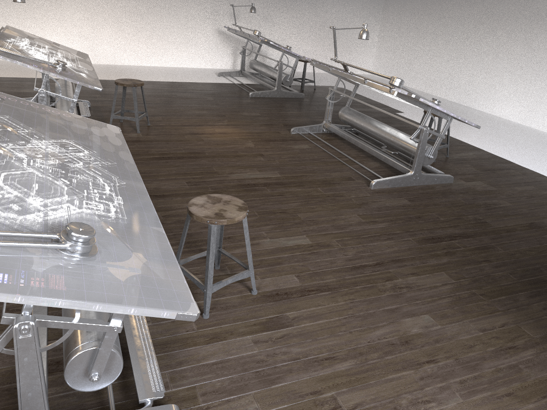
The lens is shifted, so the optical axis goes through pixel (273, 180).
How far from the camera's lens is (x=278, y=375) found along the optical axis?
6.87 ft

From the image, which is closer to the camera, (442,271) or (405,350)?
(405,350)

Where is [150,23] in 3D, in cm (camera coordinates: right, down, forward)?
(-234, -299, 901)

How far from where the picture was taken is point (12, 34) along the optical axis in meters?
4.95

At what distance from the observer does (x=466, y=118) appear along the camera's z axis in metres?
7.72

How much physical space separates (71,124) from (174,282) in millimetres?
1646

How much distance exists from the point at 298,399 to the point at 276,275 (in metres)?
0.93

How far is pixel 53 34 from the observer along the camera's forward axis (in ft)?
27.7

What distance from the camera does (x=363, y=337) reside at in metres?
2.40

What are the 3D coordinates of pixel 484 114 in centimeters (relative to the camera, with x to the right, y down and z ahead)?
(367, -114, 822)

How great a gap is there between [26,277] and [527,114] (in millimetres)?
8085

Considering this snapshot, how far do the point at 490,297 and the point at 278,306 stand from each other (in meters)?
1.32

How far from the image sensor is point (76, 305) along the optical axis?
50.4 inches

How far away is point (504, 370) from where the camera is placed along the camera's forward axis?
2278 millimetres

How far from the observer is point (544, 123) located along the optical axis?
7406 millimetres

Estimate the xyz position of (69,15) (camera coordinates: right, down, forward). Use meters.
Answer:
(-3.63, -2.94, 8.43)

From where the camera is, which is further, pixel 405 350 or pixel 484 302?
pixel 484 302

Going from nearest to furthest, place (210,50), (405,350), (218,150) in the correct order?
(405,350) → (218,150) → (210,50)

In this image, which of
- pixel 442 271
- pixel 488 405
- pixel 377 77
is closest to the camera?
pixel 488 405

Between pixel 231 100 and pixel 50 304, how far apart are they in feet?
20.0

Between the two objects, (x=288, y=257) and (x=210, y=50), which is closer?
(x=288, y=257)

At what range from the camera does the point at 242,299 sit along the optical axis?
2.58 metres

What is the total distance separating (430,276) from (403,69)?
8.17m
